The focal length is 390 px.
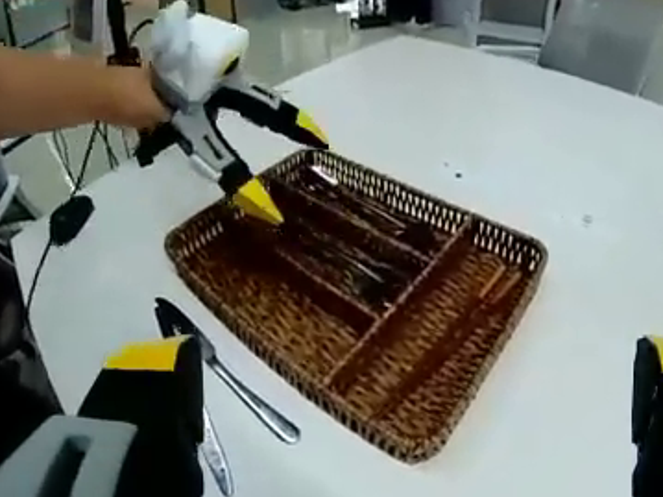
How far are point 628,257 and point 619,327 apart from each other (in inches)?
4.95

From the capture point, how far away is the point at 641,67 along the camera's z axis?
84.7 cm

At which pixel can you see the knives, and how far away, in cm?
(233, 390), 35.3 cm

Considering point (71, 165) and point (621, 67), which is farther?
point (71, 165)

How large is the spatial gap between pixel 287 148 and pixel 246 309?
1.129 ft

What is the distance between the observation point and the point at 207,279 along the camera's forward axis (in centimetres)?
44.8

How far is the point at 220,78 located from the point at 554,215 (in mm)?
458

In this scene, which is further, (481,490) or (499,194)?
(499,194)

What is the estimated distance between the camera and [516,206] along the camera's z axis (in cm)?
50.4

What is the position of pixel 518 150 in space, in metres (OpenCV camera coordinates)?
(0.322, -0.166, 0.608)

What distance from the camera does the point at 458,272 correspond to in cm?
41.9

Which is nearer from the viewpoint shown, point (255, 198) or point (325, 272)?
point (255, 198)

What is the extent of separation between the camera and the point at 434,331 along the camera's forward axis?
373 millimetres

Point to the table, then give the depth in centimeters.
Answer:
(608, 193), 50.3 centimeters

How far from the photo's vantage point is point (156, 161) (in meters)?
0.671

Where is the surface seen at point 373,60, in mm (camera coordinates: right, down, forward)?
(107, -525, 1000)

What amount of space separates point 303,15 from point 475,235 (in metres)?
4.865

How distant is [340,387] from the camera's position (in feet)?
1.086

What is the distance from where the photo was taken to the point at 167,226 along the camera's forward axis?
537 millimetres

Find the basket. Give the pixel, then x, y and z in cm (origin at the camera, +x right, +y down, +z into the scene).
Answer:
(434, 353), at (9.4, 10.3, 35.6)
